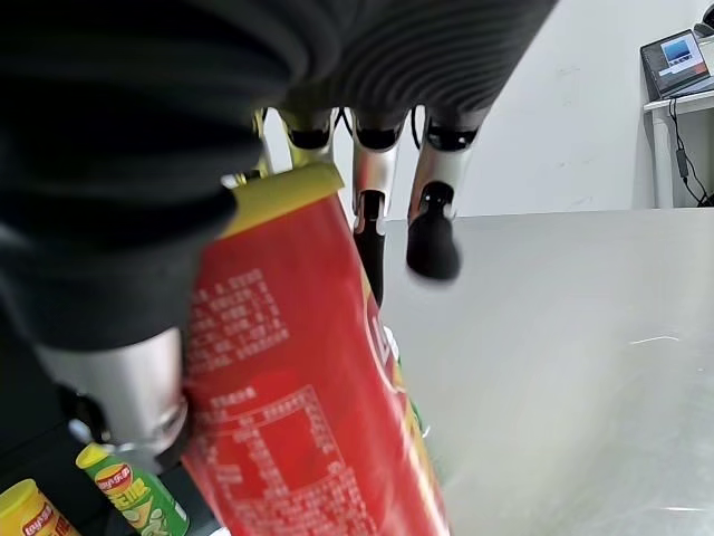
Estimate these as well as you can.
Checking: how far is the spot at pixel x=227, y=461 from my camera right now? 8.3 centimetres from the camera.
Range to the spot at pixel x=391, y=472? 9.0 centimetres, roughly.
what's the gap in depth from the spot at pixel x=514, y=63 to the spot at pixel x=482, y=355 Close to 22.4 centimetres.
